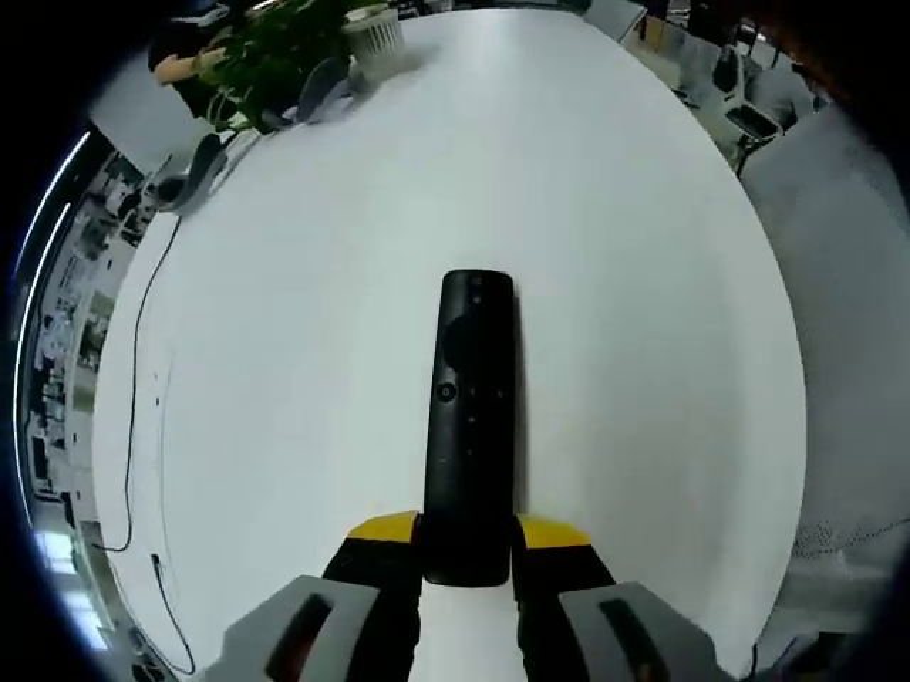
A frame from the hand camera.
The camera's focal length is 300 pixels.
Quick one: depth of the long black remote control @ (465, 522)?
That's 105 mm.
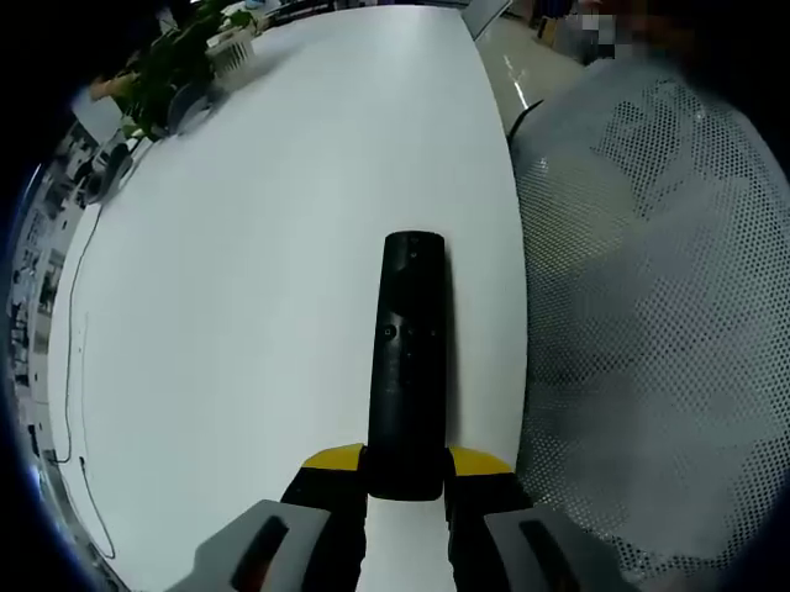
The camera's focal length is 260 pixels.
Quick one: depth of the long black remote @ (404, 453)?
That's 104 mm.
